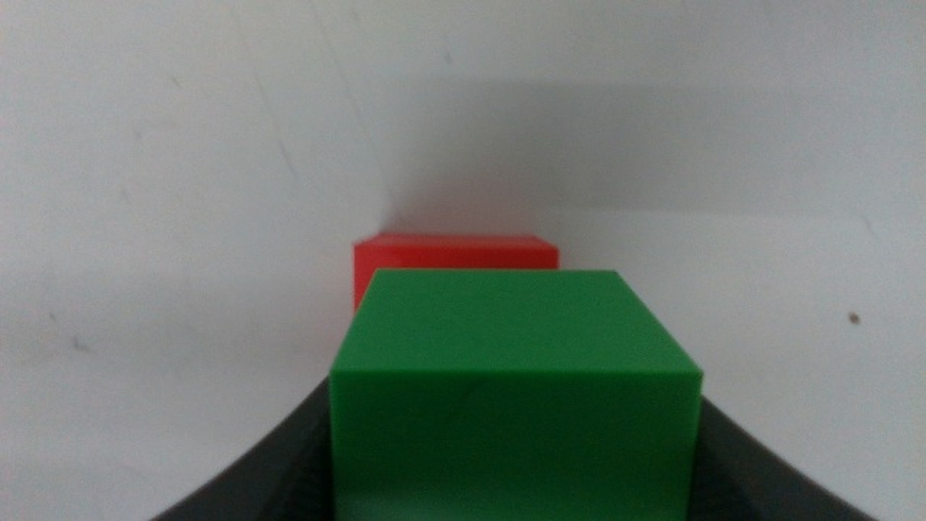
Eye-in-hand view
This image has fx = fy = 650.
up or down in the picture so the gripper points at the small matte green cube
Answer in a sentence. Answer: In the wrist camera image, pointing straight at the small matte green cube requires the gripper to move up.
